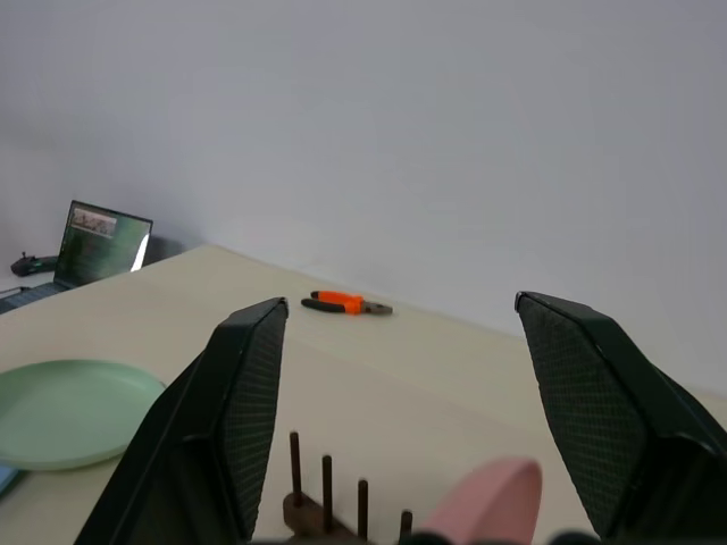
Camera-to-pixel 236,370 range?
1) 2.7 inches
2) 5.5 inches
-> 1
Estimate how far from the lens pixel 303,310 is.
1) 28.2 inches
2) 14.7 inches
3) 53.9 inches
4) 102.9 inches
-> 1
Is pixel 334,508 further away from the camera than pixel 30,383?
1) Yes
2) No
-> 2
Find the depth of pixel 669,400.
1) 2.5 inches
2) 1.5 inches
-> 1
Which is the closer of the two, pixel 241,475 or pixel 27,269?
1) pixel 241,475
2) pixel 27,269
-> 1
